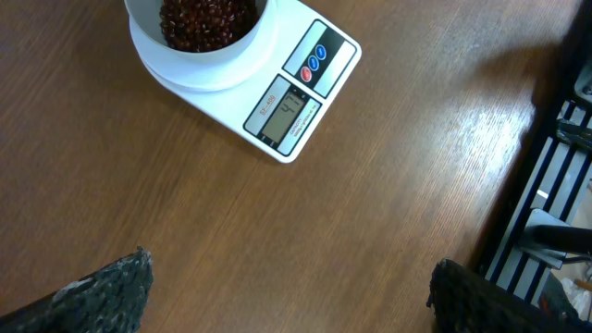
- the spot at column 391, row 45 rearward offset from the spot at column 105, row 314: 10.5 inches.
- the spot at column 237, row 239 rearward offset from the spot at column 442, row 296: 8.5 inches.
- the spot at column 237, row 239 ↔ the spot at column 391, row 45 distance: 10.8 inches.
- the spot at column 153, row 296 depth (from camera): 11.8 inches.
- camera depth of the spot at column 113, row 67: 12.7 inches.
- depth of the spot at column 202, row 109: 11.8 inches.
